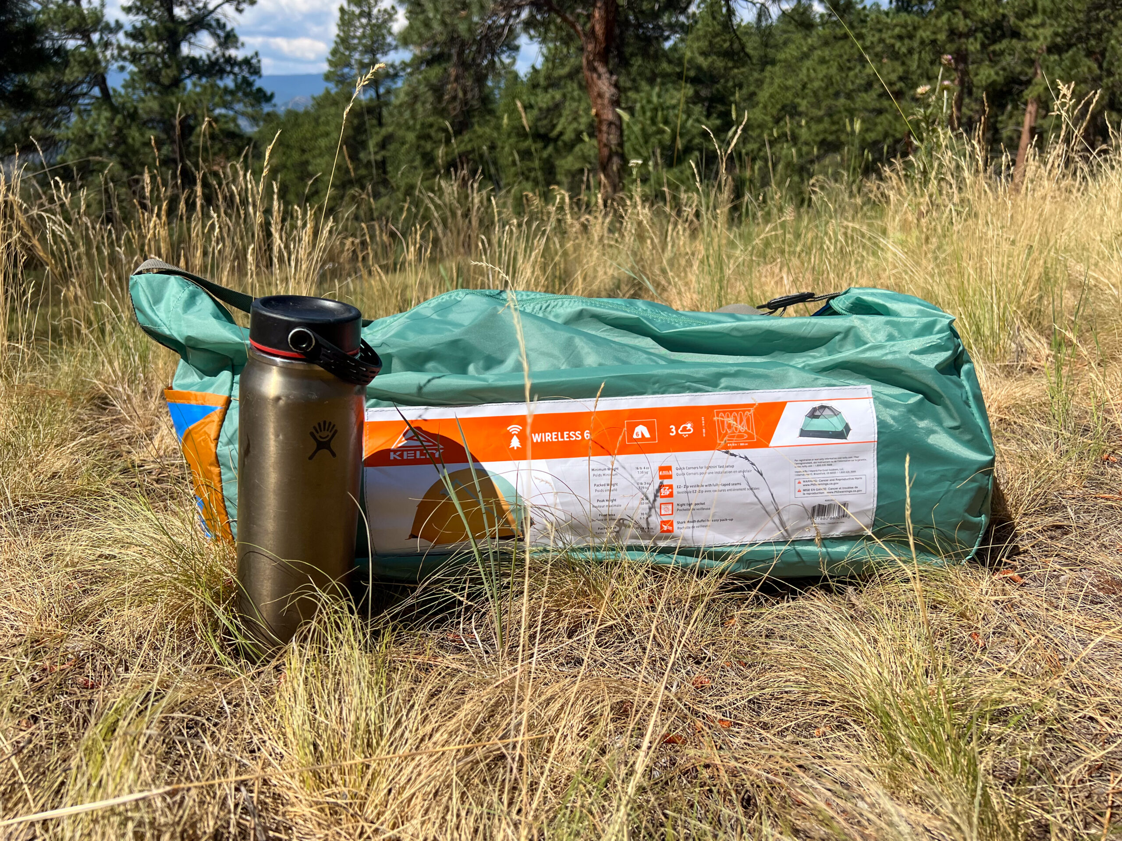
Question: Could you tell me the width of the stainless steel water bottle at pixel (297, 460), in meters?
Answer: 0.084 meters.

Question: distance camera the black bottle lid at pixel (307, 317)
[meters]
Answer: 0.663 meters.

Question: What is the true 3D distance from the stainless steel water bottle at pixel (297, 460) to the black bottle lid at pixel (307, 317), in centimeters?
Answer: 9.9 centimeters.

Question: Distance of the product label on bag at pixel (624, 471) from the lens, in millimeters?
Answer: 798 millimeters.

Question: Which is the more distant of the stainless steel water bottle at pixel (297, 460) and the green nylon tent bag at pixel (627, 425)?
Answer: The green nylon tent bag.

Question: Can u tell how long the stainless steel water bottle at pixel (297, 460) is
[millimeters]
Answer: 239 millimeters.

